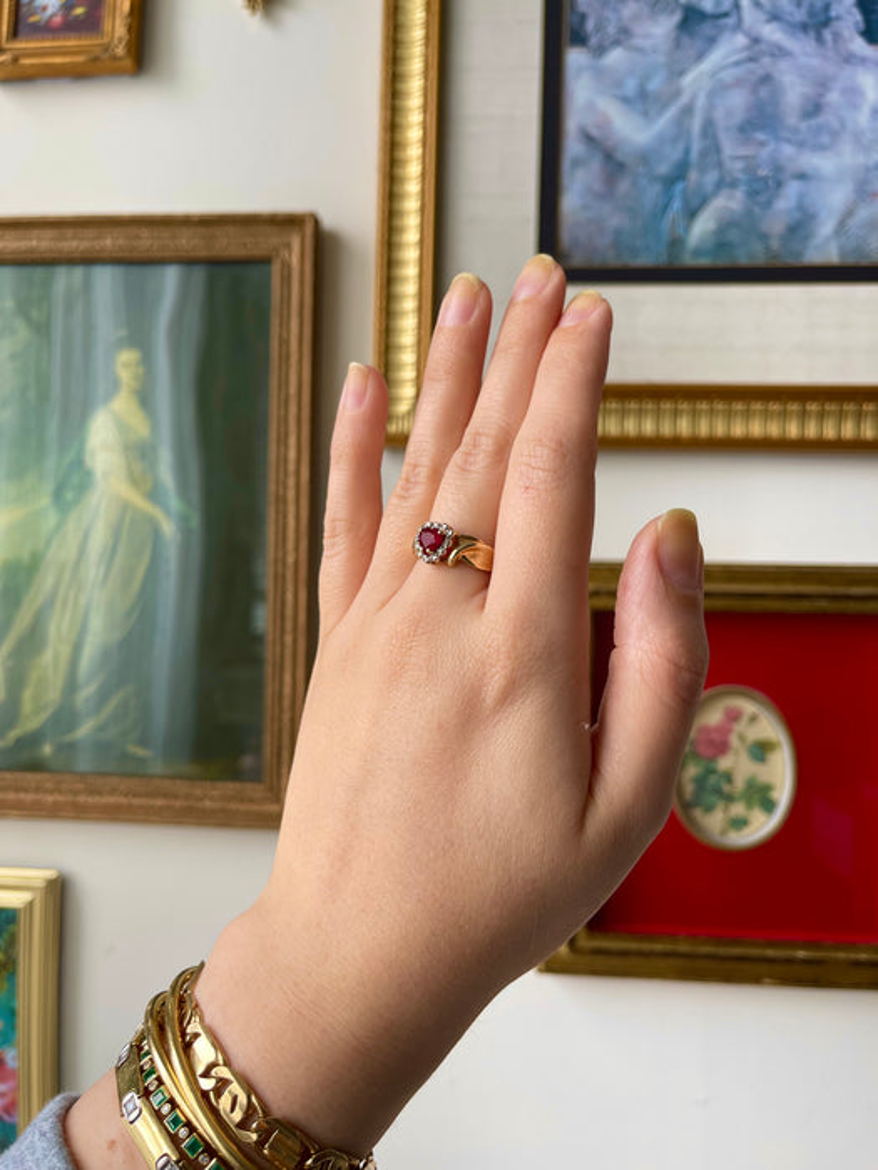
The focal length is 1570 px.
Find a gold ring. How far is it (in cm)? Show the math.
Location: (450, 547)
Endpoints: (415, 537), (492, 559)
Span in the image = sqrt((492 - 415)**2 + (559 - 537)**2) = 80 px
Real span ~ 1.9 cm
Depth = focal length * real span / span in the image = 1570 * 1.9 / 80 = 37.3 cm
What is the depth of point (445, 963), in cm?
34.2
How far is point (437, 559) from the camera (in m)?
0.37
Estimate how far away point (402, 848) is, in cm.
35.0
